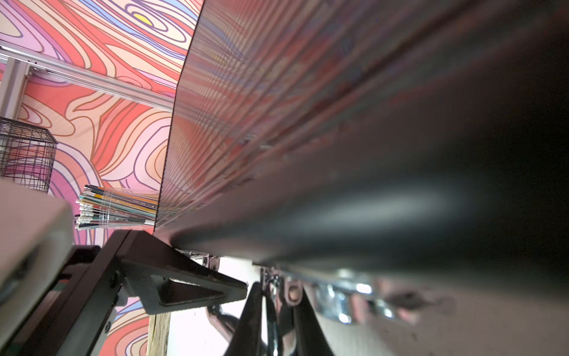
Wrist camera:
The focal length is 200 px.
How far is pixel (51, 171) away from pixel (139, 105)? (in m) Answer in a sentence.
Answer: Taking depth into account, pixel (51, 171) and pixel (139, 105) are 0.283 m apart.
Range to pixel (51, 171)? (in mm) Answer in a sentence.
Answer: Pixel (51, 171) is at a depth of 482 mm.
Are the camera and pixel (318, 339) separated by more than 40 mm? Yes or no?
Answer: yes
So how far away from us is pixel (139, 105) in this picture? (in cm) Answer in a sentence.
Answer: Relative to the camera, pixel (139, 105) sits at a depth of 64.9 cm.
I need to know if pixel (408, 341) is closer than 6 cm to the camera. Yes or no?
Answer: no
